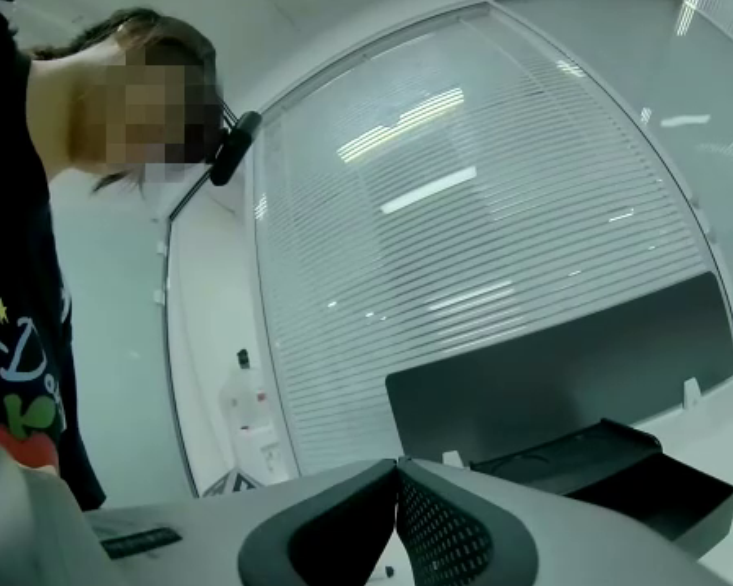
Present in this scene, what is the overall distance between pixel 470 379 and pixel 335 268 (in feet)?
1.49

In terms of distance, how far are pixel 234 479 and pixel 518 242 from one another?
2.092 feet

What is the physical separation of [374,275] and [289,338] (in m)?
0.32

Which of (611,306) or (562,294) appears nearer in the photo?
(611,306)

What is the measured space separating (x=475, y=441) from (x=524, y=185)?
1.930ft

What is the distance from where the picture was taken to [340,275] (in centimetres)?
67.7

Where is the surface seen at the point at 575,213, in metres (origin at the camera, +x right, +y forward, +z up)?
(0.453, 0.435, 0.198)

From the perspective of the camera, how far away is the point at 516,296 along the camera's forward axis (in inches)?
18.18

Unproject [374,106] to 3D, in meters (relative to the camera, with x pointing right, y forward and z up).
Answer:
(0.013, 0.793, 0.658)

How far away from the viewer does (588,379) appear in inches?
12.91

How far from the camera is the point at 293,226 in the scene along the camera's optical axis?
0.81 metres

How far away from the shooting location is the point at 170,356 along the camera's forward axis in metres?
1.18

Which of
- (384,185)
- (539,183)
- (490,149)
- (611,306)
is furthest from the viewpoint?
(384,185)

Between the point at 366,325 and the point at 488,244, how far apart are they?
1.137 feet

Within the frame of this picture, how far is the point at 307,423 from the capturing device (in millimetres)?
627

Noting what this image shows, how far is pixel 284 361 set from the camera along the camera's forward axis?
2.324 feet

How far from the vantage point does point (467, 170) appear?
0.58 metres

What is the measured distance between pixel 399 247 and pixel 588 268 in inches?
17.14

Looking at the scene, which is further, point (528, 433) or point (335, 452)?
point (335, 452)

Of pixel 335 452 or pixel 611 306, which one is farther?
pixel 335 452

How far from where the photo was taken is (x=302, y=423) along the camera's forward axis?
635mm

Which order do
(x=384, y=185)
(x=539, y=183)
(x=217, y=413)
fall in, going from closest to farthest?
(x=539, y=183)
(x=384, y=185)
(x=217, y=413)

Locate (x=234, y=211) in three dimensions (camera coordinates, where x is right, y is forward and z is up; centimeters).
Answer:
(-86.7, 155.5, 55.0)
